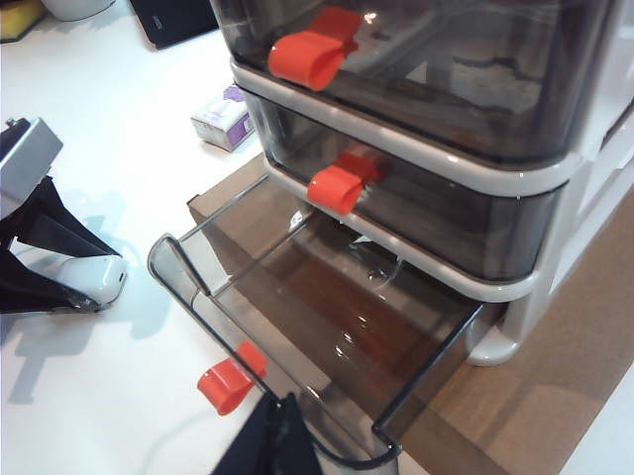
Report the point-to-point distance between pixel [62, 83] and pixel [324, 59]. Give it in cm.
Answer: ~67 cm.
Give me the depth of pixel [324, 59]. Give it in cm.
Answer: ~12 cm.
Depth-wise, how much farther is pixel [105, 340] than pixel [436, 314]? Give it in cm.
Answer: ~14 cm.
